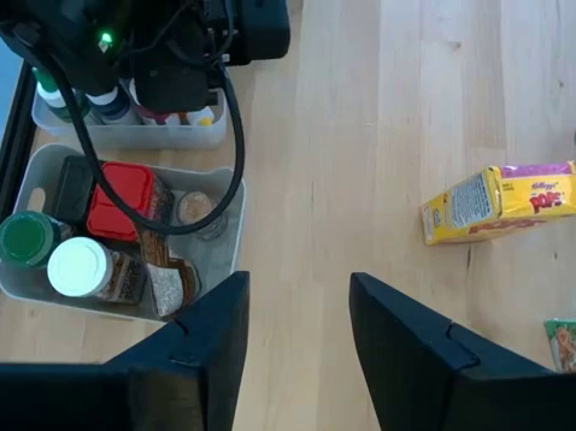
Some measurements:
- How far forward must the end effector still travel before its fingertips draw even with the small jar @ (92, 271)?
- Approximately 0.160 m.
- Need the left-right offset of the red box @ (129, 176) wrt the fingertips.
- Left: 0.124 m.
- The small jar @ (92, 271) — left of the gripper or not?
- Yes.
